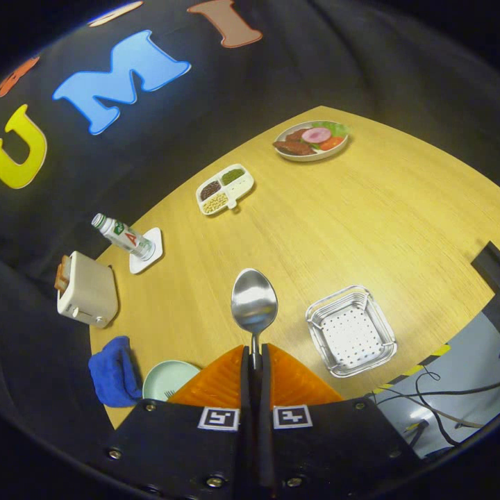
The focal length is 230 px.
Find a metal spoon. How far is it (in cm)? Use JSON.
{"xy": [254, 305], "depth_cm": 14.6}
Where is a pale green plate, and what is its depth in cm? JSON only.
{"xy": [167, 378], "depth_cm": 36.4}
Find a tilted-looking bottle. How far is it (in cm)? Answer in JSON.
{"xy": [123, 236], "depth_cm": 52.8}
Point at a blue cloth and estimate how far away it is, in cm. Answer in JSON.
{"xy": [114, 372], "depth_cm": 35.7}
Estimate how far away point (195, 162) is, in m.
0.721
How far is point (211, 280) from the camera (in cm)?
46.1
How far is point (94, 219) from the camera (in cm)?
47.5
